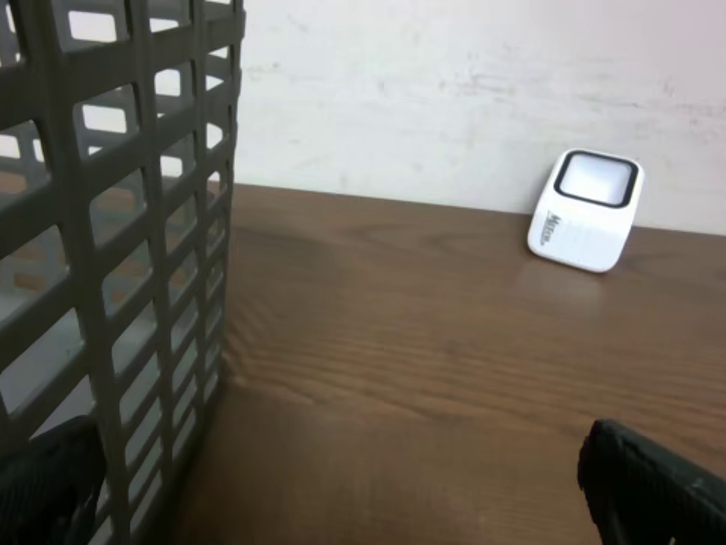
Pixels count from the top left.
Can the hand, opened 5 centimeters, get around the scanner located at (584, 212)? No.
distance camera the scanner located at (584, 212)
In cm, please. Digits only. 47.0
